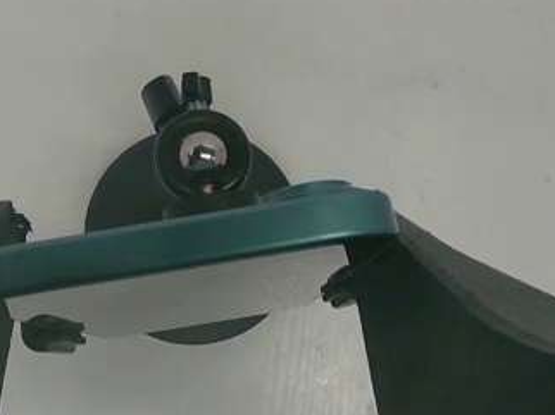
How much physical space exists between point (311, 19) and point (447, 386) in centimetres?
31.6

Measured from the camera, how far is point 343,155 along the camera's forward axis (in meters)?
0.372

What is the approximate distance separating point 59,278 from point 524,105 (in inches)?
13.20

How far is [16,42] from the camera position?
36.2cm

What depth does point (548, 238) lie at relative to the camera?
376 millimetres

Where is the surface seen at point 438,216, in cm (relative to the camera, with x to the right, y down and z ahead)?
(8.4, 0.4, 37.1)

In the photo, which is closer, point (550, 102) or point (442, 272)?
point (442, 272)

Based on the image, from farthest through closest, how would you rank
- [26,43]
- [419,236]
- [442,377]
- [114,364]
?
[26,43]
[114,364]
[419,236]
[442,377]

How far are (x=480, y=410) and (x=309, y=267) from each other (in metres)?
0.047

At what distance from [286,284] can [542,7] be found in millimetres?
330

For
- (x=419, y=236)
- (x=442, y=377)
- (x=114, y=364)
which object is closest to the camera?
(x=442, y=377)

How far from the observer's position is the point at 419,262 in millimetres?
108

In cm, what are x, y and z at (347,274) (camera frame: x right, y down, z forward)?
(1.4, 1.3, 14.2)

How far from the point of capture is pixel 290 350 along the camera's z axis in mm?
349

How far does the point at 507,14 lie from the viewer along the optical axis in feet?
1.313

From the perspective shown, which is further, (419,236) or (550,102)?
(550,102)

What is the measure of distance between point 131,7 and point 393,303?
0.303m

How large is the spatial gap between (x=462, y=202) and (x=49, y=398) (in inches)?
9.28

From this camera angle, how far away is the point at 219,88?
0.370m

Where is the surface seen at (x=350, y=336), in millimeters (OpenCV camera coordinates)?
(35, 64, 354)

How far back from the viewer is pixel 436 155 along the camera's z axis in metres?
0.378

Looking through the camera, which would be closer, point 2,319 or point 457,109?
point 2,319

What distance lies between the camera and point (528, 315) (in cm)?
8.9
